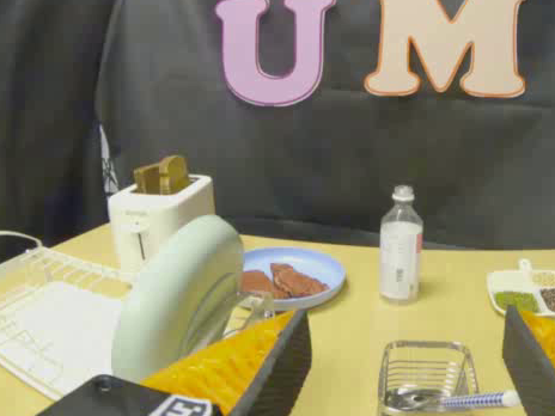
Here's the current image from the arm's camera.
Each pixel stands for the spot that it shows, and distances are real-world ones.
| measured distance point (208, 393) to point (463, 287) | 59 centimeters |
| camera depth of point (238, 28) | 86 centimeters |
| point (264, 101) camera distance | 89 centimeters |
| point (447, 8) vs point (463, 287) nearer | point (463, 287) |
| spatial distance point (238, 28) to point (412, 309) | 80 centimeters |
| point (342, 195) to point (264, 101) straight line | 31 centimeters |
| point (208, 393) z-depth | 9 centimeters |
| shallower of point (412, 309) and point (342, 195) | point (412, 309) |
